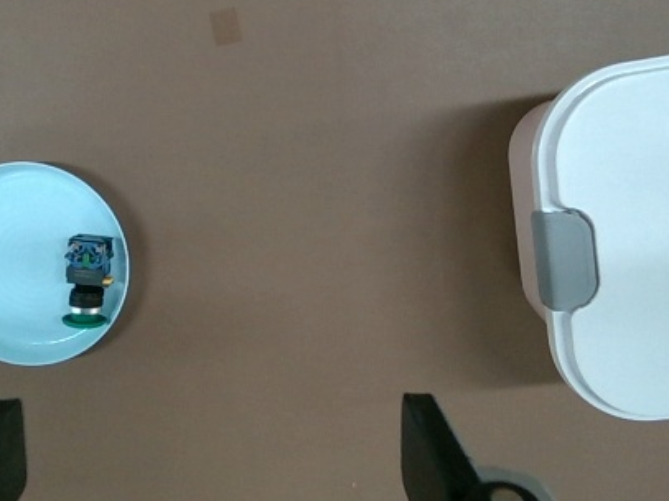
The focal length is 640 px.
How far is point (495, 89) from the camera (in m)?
0.548
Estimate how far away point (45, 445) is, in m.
0.600
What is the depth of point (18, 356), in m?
0.579
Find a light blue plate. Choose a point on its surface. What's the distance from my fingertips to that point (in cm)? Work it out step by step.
Where the fingertips would meet: pixel (217, 408), depth ≈ 16.4 cm
Light blue plate: pixel (0, 229), depth ≈ 58.3 cm
Ahead = object depth - fingertip depth = 58.3 - 16.4 = 41.9 cm
Right of the fingertips ≈ -22.4 cm
Down from the fingertips ≈ -0.5 cm
Straight-line distance = sqrt(ahead^2 + right^2 + down^2) = sqrt(41.9^2 + (-22.4)^2 + (-0.5)^2) = 47.5 cm
